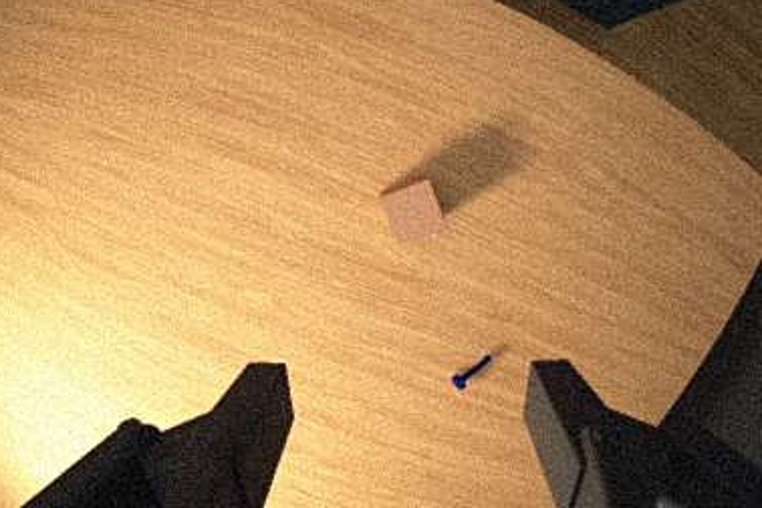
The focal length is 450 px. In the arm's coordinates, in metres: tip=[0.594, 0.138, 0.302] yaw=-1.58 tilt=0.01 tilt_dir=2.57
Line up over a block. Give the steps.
Block: pixel (412, 210)
Spot straight below the gripper: (409, 205)
Offset right in the picture ≈ 0.002 m
Offset up in the picture ≈ -0.003 m
Picture right, in the arm's axes = (cos(yaw), sin(yaw)) = (cos(-1.58), sin(-1.58)) = (-0.009, -1.000)
Picture up, in the arm's axes = (-sin(yaw), cos(yaw)) = (1.000, -0.009)
Move = offset right · picture right + offset up · picture up = 0.002 · (-0.009, -1.000) + (-0.003) · (1.000, -0.009) = (-0.003, -0.002) m
New position = tip + move = (0.594, 0.138) + (-0.003, -0.002) = (0.591, 0.136) m
Distance to move = √((-0.003)² + (-0.002)²) = 0.004 m
Already lined up (within 0.02 m)? 0.004 < 0.02, so yes
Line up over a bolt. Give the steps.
Bolt: pixel (466, 375)
Spot straight below the gripper: (409, 205)
Offset right in the picture ≈ 0.046 m
Offset up in the picture ≈ -0.145 m
Picture right, in the arm's axes = (cos(yaw), sin(yaw)) = (cos(-1.58), sin(-1.58)) = (-0.009, -1.000)
Picture up, in the arm's axes = (-sin(yaw), cos(yaw)) = (1.000, -0.009)
Move = offset right · picture right + offset up · picture up = 0.046 · (-0.009, -1.000) + (-0.145) · (1.000, -0.009) = (-0.145, -0.045) m
New position = tip + move = (0.594, 0.138) + (-0.145, -0.045) = (0.449, 0.093) m
Distance to move = √((-0.145)² + (-0.045)²) = 0.152 m
Already lined up (within 0.02 m)? 0.152 ≥ 0.02, so no
